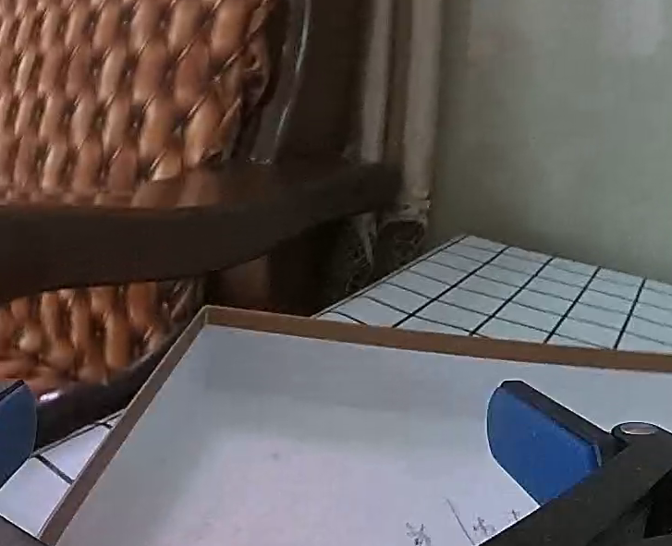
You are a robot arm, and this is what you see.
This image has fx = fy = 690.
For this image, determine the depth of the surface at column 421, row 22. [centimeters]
I'd say 66.7 centimeters.

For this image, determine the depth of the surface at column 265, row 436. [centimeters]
I'd say 31.8 centimeters.

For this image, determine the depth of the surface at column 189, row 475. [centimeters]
I'd say 28.1 centimeters.

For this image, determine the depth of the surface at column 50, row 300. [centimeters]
I'd say 68.1 centimeters.

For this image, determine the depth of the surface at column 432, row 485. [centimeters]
I'd say 29.3 centimeters.

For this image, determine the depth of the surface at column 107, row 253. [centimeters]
I'd say 37.0 centimeters.

